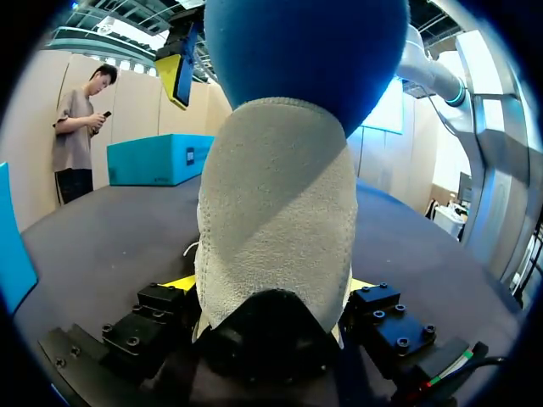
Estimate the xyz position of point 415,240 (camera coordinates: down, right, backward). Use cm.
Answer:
(5.3, 23.4, -21.6)

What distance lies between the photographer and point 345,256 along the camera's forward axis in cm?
7.2

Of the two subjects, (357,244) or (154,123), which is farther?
(154,123)

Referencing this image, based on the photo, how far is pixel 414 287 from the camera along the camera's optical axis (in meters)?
0.12

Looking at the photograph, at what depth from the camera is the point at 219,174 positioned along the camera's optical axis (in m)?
0.07

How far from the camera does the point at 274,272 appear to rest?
0.221 ft

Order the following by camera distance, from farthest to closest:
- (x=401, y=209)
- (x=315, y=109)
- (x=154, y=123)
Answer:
(x=154, y=123), (x=401, y=209), (x=315, y=109)

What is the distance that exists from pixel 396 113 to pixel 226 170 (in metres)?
2.15

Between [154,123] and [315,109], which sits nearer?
[315,109]

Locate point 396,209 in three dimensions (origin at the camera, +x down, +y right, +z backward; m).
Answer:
(0.005, 0.304, -0.354)

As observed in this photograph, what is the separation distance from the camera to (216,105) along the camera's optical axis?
234.2cm

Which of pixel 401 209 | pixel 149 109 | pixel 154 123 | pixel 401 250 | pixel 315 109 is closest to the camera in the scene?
pixel 315 109

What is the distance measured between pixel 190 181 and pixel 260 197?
48.9cm

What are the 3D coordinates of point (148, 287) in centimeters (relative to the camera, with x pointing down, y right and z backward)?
(4.3, -6.5, -7.3)

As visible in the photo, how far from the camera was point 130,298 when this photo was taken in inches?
3.93

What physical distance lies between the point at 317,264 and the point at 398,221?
31.9cm

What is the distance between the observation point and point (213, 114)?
2404 millimetres

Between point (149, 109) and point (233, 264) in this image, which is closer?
point (233, 264)

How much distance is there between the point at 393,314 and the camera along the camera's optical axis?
5.9 centimetres

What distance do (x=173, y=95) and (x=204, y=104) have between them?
9.488 ft

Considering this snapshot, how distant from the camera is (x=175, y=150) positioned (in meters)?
0.41

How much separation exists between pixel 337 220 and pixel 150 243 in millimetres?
208

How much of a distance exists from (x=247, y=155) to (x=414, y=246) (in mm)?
271
